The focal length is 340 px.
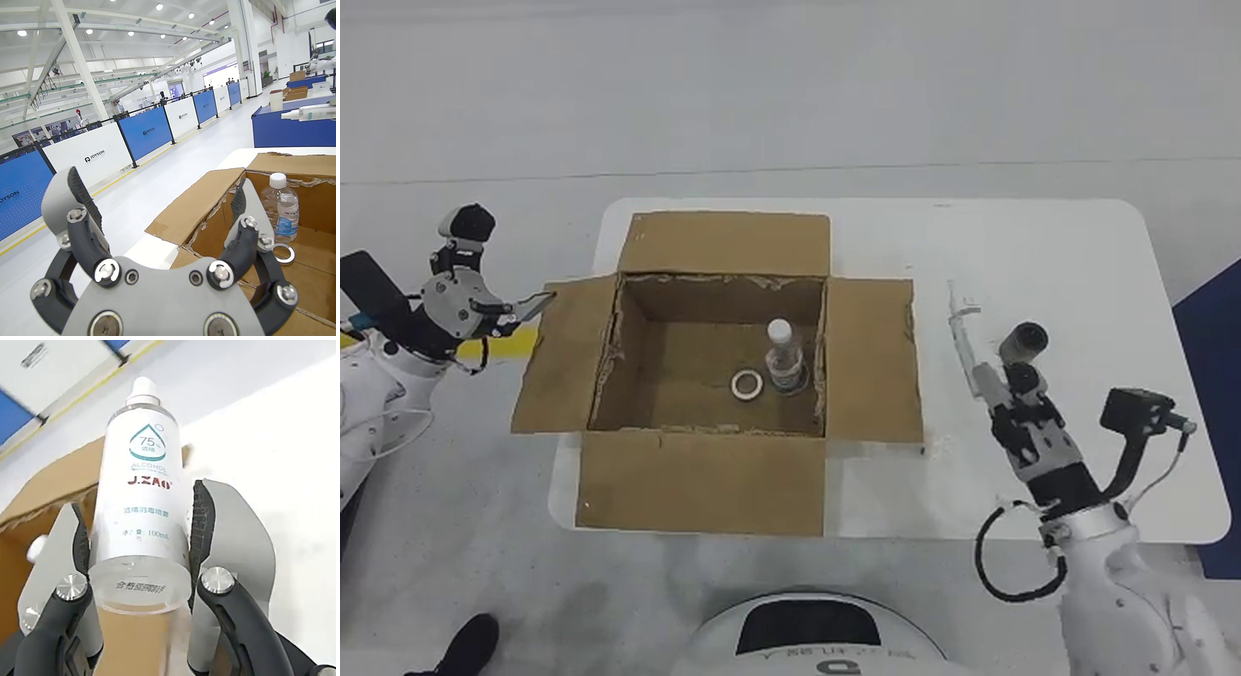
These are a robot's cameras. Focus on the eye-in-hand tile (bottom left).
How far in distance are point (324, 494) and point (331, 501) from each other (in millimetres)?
15

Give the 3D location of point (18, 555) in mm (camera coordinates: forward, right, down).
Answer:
(594, -269, 86)

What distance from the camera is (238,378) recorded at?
6.281ft

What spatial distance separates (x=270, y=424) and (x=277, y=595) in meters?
0.27

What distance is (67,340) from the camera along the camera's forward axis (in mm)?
3189

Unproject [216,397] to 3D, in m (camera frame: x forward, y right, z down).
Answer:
(1.966, 0.250, -0.642)

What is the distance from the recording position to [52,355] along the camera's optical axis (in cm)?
332.4

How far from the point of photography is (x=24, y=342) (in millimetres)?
3221

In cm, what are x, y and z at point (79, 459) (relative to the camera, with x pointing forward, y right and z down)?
(50.8, -14.3, -7.1)

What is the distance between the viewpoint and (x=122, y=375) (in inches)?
128.93

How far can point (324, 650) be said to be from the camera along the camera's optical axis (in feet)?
1.02

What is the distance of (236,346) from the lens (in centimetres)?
212.7

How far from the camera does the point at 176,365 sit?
8.553 ft

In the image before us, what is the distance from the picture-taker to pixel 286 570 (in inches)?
14.98

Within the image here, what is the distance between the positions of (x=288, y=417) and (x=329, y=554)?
0.776ft
